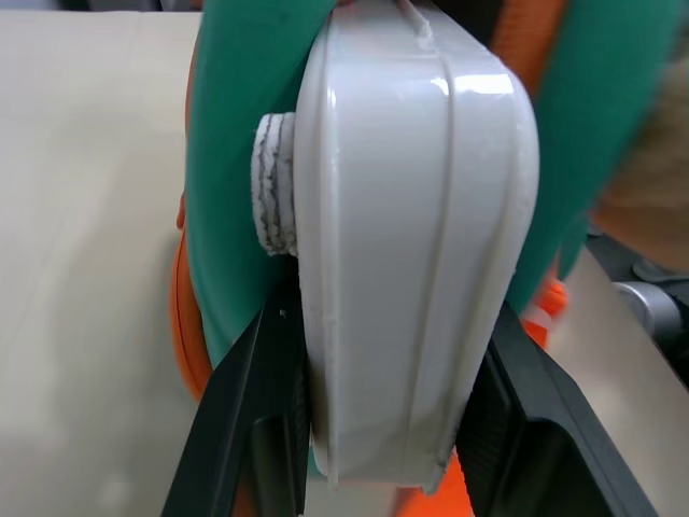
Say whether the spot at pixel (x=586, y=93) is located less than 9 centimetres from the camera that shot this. yep
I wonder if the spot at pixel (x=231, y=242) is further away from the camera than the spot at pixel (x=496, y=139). yep
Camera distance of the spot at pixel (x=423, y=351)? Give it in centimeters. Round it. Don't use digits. six centimetres
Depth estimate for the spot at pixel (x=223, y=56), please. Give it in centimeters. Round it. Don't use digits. seven centimetres
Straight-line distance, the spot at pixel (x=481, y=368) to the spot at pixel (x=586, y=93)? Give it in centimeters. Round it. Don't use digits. five centimetres
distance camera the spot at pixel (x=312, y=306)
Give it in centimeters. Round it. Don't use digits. six centimetres
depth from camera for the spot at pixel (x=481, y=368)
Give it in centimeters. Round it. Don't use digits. seven centimetres
